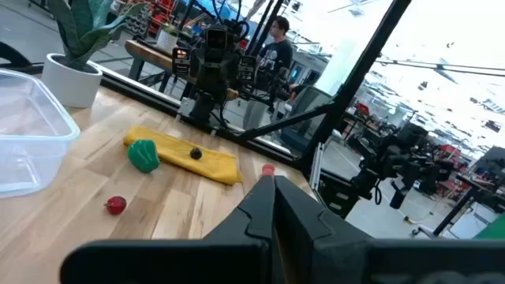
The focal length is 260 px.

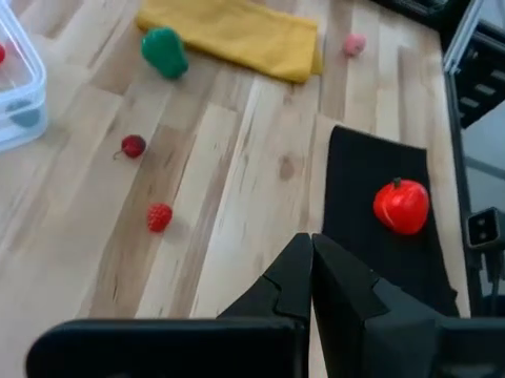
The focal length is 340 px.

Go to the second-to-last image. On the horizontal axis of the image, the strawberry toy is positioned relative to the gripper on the left.
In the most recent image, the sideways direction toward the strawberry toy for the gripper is left.
